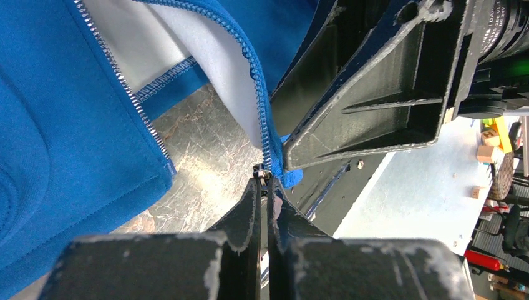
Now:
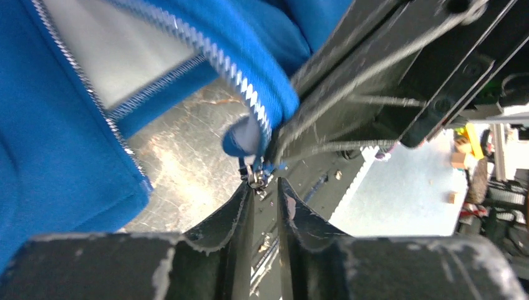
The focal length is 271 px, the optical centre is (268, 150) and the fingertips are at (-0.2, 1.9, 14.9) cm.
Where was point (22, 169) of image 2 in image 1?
[52, 147]
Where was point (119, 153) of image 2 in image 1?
[144, 135]
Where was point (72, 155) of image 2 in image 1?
[99, 135]
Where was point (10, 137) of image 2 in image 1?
[40, 115]
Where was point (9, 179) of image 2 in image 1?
[39, 157]
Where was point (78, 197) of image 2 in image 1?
[105, 177]
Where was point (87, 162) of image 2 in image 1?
[114, 142]
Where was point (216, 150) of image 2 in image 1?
[238, 135]
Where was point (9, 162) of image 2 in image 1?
[39, 139]
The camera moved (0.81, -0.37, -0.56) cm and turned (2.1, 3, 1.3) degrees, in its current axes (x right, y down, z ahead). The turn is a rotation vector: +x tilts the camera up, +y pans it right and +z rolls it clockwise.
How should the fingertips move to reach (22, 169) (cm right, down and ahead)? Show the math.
In image 1: (52, 147)
Lens distortion: small
Without the rotation = (52, 147) rotated by (-2.1, -3, -1.3) degrees = (28, 162)
Parallax in y = 162 - 169 = -7 px, too small to triangulate
Estimated depth ≈ 14.1 cm
Right of the camera ≈ -13.0 cm
Down from the camera ≈ 1.0 cm
From the fingertips = (right, down, depth) - fingertips = (-13.0, 1.0, 14.1) - (-0.2, 1.9, 14.9) = (-12.8, -0.9, -0.8) cm
Between the fingers? no
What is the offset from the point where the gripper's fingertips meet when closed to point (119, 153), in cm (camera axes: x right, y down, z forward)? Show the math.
In image 1: (144, 135)
Lens distortion: small
Without the rotation = (144, 135) rotated by (-2.1, -3, -1.3) degrees = (126, 148)
Parallax in x = 126 - 119 = 7 px, too small to triangulate
Estimated depth ≈ 17.4 cm
Right of the camera = (x - centre x) * depth / focal length = (119 - 268) * 17.4 / 271 = -9.6 cm
Down from the camera = (y - centre y) * depth / focal length = (153 - 150) * 17.4 / 271 = 0.2 cm
From the fingertips = (right, down, depth) - fingertips = (-9.6, 0.2, 17.4) - (-0.2, 1.9, 14.9) = (-9.4, -1.7, 2.5) cm
Between the fingers? no
